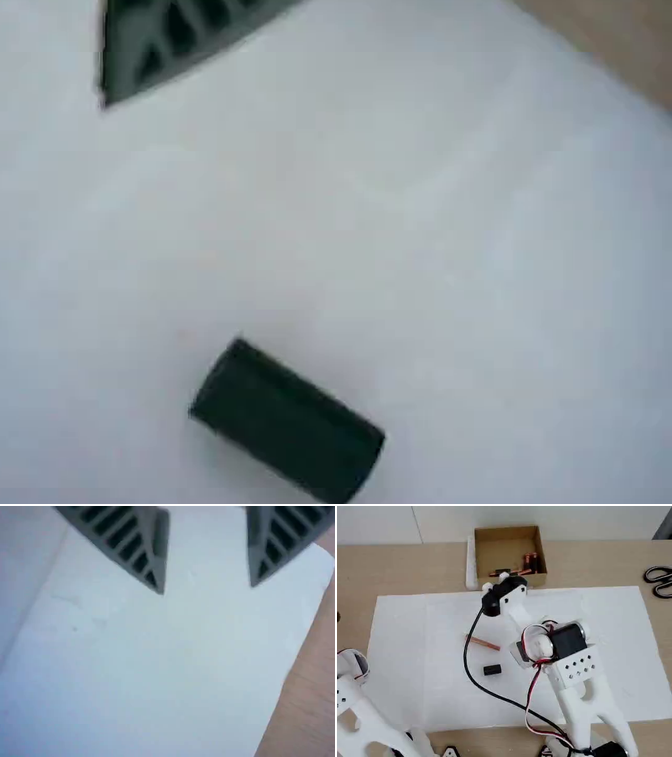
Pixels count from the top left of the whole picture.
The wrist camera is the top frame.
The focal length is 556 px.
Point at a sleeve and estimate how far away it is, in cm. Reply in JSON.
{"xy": [286, 421], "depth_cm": 22.3}
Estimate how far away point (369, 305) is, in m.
0.262
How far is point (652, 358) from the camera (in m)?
0.273
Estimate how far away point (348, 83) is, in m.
0.252
